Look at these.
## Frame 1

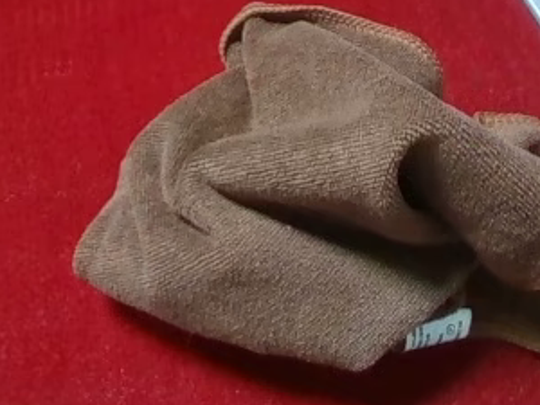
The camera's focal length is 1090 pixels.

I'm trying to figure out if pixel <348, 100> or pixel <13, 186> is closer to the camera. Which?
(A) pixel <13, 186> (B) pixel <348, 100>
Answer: B
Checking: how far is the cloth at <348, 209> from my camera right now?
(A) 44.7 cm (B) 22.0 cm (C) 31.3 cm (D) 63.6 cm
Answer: C
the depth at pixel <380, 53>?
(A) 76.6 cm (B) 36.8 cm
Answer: B
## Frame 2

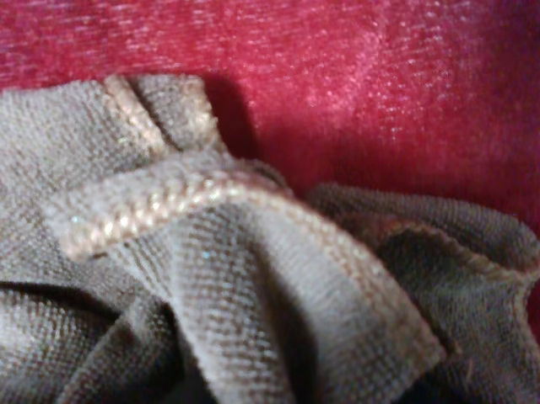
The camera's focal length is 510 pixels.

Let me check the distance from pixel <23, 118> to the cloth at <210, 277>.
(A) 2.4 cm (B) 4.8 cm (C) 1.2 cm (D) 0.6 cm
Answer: B
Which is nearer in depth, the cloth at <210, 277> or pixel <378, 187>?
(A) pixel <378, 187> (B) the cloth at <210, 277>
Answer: B
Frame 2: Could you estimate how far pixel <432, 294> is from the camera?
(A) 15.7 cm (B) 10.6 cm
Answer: B
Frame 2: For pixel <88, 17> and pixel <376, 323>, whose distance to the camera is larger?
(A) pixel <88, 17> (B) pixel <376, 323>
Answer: A
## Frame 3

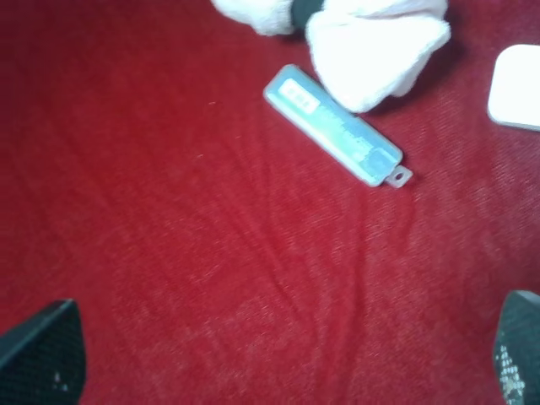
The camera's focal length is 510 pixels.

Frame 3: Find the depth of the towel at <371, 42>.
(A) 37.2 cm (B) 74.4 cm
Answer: A
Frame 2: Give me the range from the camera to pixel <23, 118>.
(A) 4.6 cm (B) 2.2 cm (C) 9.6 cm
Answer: C
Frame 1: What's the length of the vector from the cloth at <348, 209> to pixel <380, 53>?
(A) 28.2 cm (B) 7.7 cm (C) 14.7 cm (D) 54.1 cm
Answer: B
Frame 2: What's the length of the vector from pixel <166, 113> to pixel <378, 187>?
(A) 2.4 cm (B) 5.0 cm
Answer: B
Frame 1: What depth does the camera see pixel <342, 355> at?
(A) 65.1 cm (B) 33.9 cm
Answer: B
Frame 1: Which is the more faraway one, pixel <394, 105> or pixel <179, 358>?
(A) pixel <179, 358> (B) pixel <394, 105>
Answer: A
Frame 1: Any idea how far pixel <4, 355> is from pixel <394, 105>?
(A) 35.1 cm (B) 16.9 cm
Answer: B
